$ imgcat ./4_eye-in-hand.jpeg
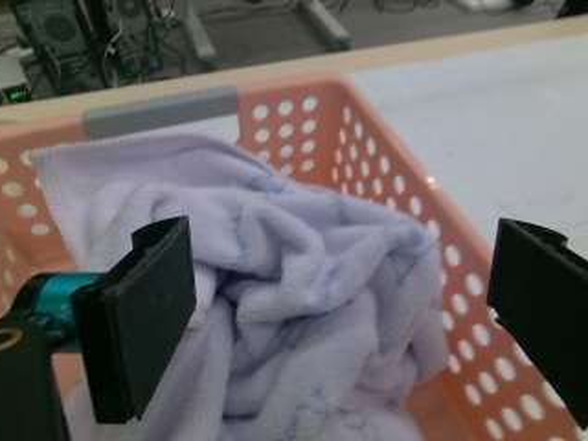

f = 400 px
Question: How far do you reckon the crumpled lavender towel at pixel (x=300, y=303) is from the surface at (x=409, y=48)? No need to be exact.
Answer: 426 millimetres.

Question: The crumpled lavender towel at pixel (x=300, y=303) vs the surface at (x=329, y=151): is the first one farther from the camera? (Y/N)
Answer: N.

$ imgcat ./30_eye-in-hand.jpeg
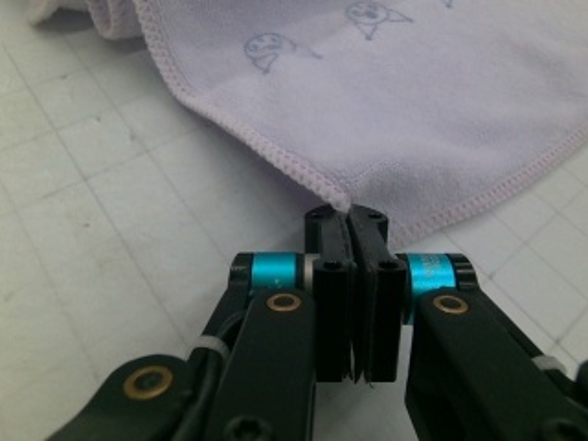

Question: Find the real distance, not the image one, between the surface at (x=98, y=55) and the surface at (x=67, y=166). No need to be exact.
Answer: 53 millimetres.

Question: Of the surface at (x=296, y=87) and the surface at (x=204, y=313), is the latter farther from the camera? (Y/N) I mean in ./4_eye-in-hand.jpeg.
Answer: N.

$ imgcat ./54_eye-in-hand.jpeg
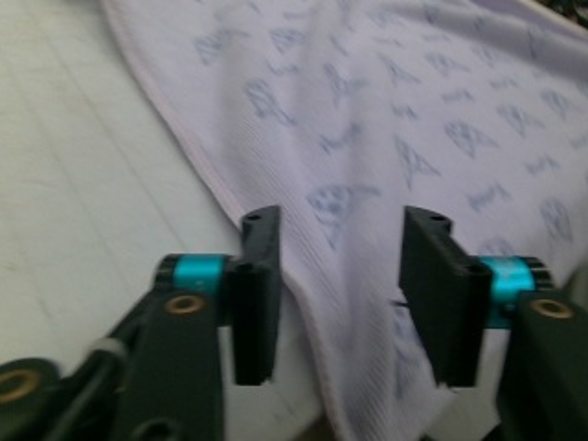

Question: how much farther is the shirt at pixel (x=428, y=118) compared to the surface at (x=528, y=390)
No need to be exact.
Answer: 145 millimetres.

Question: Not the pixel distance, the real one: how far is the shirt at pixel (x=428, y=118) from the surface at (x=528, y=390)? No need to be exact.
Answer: 170 millimetres.

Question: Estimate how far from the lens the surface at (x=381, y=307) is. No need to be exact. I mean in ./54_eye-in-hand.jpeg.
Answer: 109 millimetres.

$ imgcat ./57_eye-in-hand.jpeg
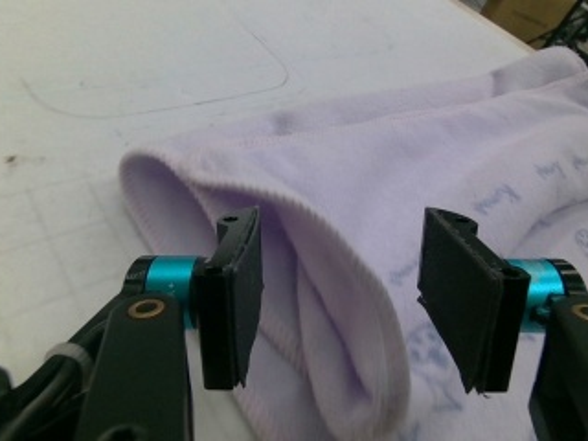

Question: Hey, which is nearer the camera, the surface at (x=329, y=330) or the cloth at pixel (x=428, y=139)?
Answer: The surface at (x=329, y=330).

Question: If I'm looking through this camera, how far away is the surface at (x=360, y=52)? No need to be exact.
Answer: 308 millimetres.

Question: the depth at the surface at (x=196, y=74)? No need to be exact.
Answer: 226 millimetres.

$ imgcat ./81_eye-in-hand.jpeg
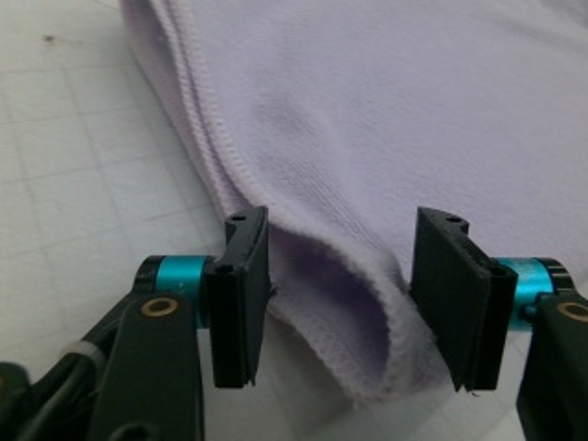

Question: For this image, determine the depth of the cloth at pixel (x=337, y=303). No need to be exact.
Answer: 95 millimetres.

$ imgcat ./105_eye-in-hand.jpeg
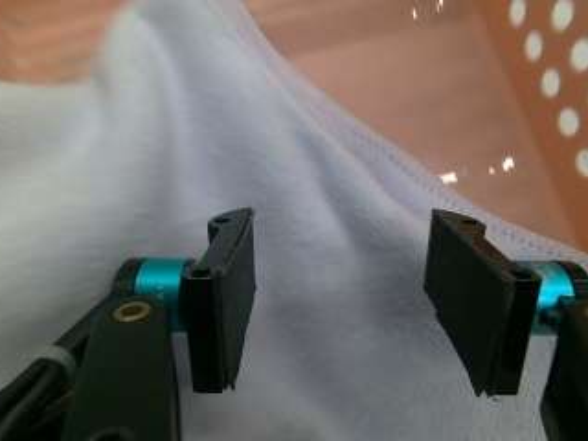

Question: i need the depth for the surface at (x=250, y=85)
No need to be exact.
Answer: 134 millimetres.

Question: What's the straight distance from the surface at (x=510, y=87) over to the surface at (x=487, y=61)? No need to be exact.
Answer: 14 millimetres.

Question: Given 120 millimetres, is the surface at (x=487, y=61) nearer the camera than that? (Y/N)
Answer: N.

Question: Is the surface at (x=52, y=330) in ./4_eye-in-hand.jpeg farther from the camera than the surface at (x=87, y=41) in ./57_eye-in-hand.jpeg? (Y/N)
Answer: N.

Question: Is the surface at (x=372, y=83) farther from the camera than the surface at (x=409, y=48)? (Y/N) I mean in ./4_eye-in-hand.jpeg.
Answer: N.

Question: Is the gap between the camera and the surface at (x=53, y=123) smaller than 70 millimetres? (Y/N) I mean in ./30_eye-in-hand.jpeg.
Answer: N.

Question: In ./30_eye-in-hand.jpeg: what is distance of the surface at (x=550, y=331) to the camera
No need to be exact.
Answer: 108 millimetres.

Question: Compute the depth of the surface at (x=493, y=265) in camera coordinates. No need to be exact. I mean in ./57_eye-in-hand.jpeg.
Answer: 71 millimetres.

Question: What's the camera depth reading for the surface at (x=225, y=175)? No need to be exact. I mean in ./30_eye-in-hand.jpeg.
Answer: 127 millimetres.

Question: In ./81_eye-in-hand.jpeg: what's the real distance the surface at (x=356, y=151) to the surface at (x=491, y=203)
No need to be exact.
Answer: 64 millimetres.

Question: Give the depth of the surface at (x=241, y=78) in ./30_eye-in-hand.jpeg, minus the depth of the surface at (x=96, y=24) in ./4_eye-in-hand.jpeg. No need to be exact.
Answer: -1231 millimetres.

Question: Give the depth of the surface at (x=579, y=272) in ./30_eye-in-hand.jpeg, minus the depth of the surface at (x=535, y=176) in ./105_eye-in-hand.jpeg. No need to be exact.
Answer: -32 millimetres.

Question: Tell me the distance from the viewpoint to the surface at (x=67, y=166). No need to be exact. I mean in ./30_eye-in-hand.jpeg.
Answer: 123 millimetres.

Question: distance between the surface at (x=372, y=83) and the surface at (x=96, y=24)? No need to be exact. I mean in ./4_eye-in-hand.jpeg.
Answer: 1347 millimetres.

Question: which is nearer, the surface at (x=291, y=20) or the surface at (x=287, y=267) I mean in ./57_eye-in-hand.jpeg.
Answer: The surface at (x=287, y=267).

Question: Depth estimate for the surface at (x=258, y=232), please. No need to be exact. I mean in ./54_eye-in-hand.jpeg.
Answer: 86 millimetres.

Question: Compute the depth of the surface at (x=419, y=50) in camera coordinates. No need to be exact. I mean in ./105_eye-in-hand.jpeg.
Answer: 166 millimetres.

